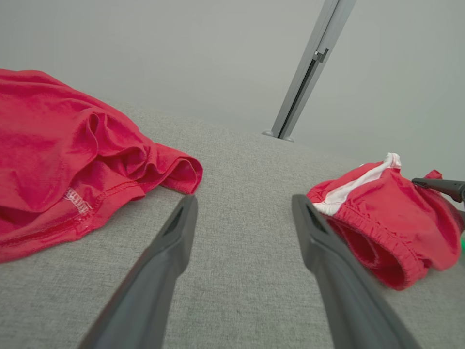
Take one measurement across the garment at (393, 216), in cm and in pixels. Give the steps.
Actual span: about 12.4 cm
Opposite edges: (354, 169), (435, 268)
Span in the image = sqrt((435 - 354)^2 + (268 - 169)^2) = 128 px
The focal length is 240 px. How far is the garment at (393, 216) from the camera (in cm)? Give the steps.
Distance from the camera = focal length * actual span / span in the image = 240 * 12.4 / 128 = 23.2 cm
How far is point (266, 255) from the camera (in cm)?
19.6
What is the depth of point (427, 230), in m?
0.212
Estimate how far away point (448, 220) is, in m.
0.254
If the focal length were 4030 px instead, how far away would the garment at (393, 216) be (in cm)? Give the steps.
Distance from the camera = focal length * actual span / span in the image = 4030 * 12.4 / 128 = 390.4 cm
